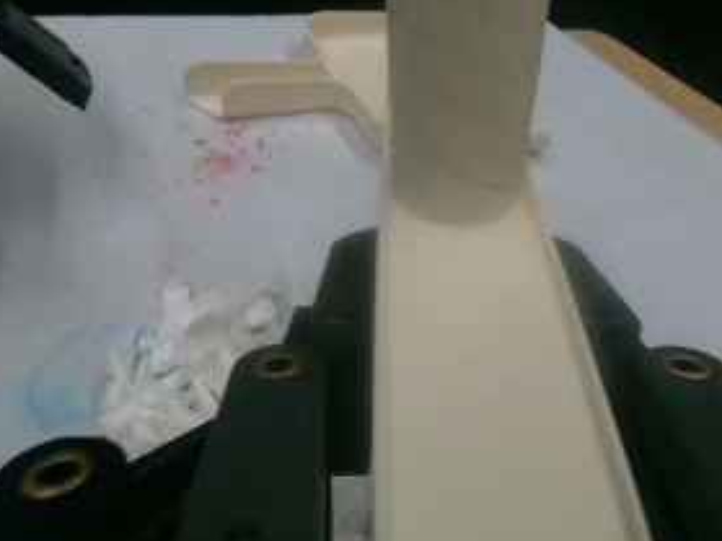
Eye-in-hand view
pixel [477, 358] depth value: 76 mm
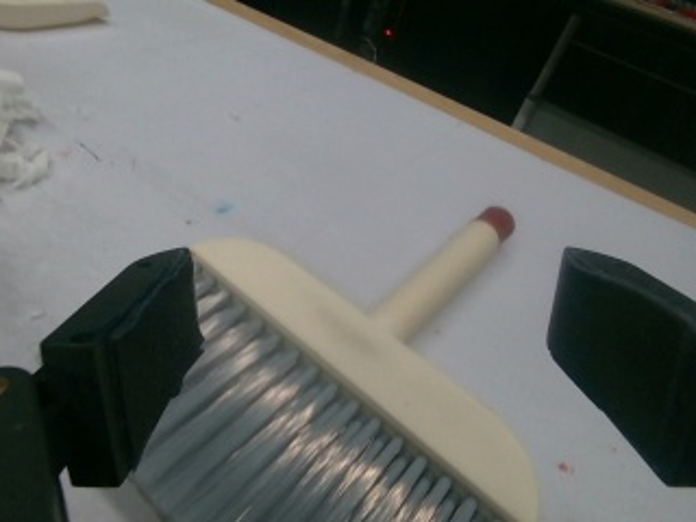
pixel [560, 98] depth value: 1528 mm
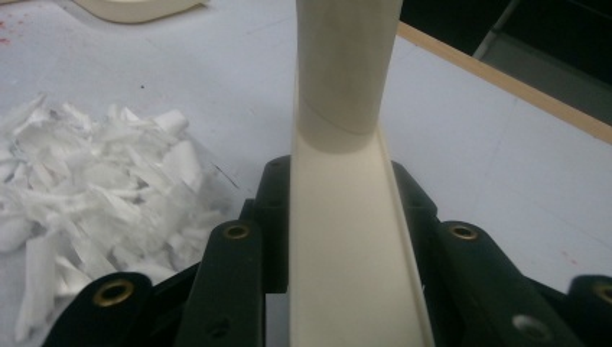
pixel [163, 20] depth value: 276 mm
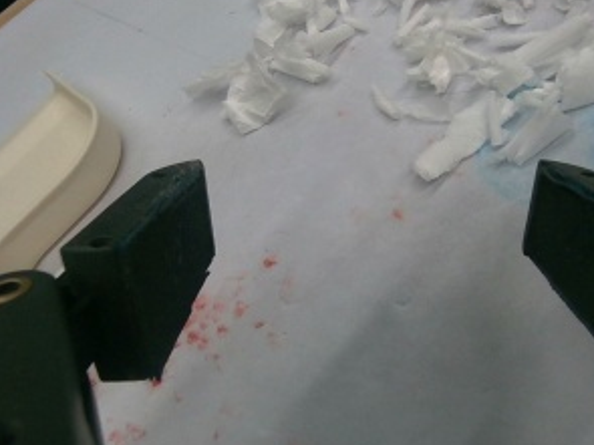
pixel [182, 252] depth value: 94 mm
